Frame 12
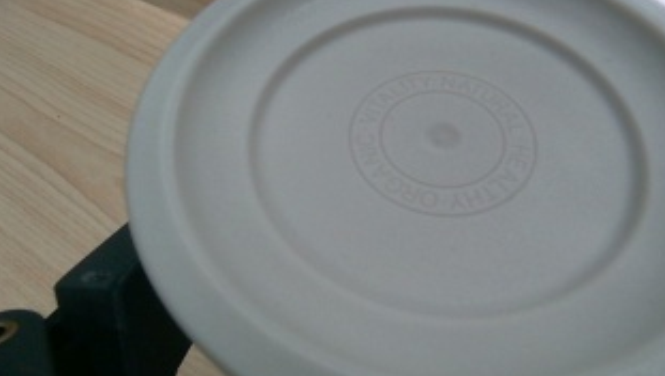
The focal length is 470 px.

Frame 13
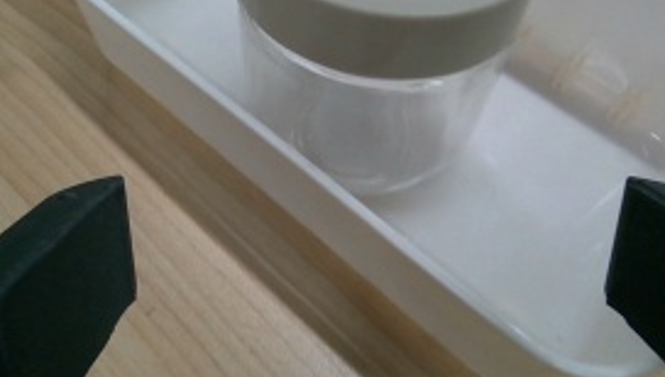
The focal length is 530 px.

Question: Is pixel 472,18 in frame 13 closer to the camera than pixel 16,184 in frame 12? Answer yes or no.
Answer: Yes

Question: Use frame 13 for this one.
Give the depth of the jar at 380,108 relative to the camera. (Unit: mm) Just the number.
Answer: 150

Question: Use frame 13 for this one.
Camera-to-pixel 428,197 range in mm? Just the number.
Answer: 194

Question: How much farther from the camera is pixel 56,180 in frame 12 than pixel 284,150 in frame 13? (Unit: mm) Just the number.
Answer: 63

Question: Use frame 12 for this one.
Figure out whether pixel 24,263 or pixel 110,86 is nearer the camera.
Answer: pixel 24,263

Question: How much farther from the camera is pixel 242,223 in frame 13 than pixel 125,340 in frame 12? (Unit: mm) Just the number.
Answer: 113

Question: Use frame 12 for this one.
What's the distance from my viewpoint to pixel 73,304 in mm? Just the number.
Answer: 70

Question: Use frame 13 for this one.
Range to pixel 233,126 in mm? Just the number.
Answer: 153

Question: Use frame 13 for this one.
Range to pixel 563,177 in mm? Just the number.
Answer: 203

